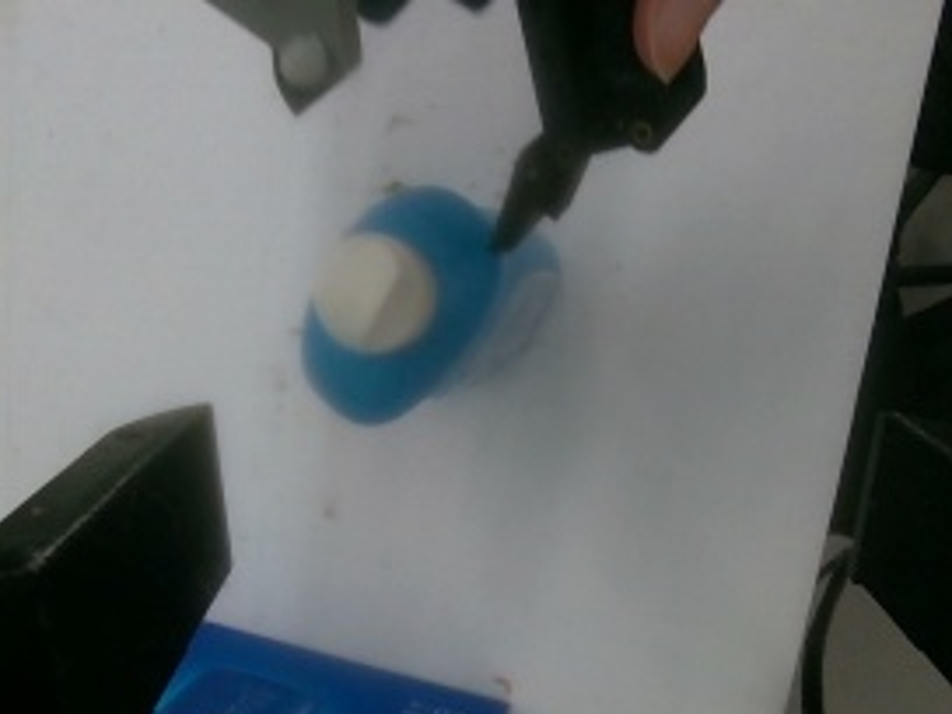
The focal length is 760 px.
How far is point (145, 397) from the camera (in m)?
0.449
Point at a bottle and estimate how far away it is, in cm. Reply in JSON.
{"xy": [428, 306], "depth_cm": 21.3}
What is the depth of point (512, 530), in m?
0.409
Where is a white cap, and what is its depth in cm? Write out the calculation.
Position in the image: (376, 288)
Edges: (316, 294), (435, 294)
Size in the image = 435 - 316 = 119 px
Real size: about 3.3 cm
Depth = focal length * real size / size in the image = 760 * 3.3 / 119 = 21.1 cm
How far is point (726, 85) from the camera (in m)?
0.352
